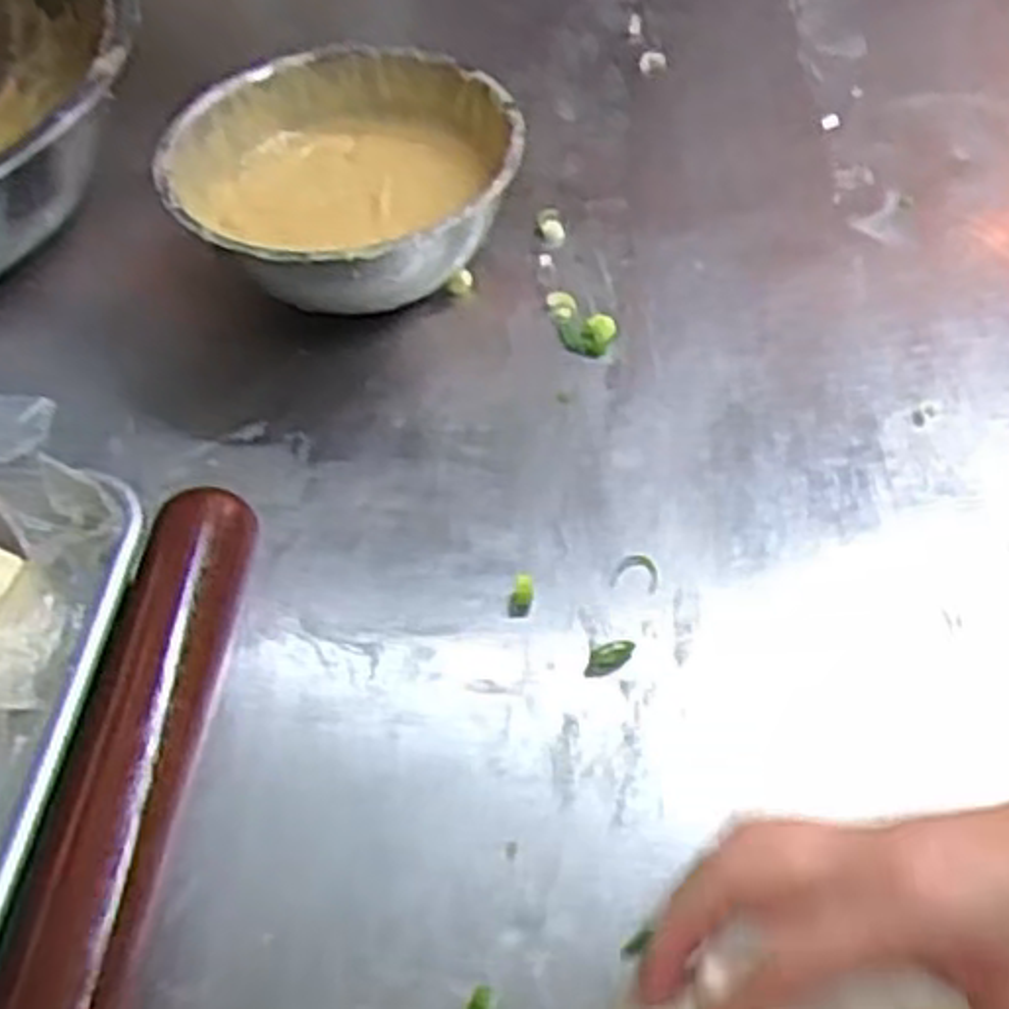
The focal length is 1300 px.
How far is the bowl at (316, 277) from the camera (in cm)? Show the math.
Endpoints: (152, 163), (521, 163)
Real span: about 18.4 cm
Apparent span = 521 - 152 = 369 px
Distance from the camera = focal length * real span / apparent span = 1300 * 18.4 / 369 = 64.8 cm
